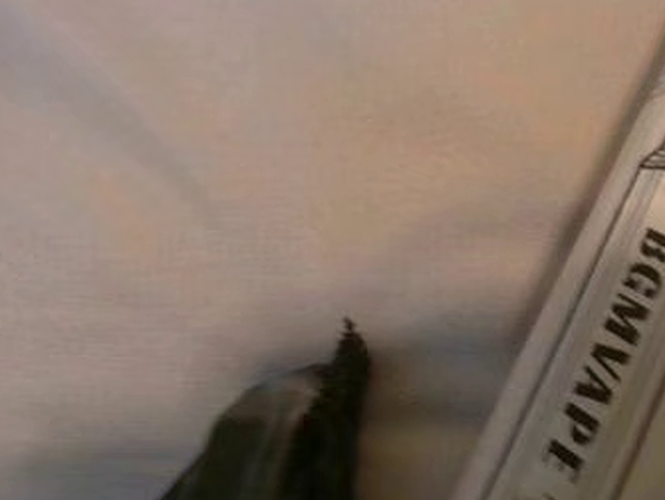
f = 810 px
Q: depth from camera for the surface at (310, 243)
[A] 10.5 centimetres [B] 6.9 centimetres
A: A
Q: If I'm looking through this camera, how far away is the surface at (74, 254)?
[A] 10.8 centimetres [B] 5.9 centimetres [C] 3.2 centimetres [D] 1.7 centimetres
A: A
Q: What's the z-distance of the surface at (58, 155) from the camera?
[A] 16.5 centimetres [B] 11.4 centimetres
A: B
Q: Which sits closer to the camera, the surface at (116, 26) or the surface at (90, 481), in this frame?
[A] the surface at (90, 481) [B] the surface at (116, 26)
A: A
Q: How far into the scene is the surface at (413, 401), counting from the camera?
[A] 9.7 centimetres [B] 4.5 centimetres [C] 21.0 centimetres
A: A
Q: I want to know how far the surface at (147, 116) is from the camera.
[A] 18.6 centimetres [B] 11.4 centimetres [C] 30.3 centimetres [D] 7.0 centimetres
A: B
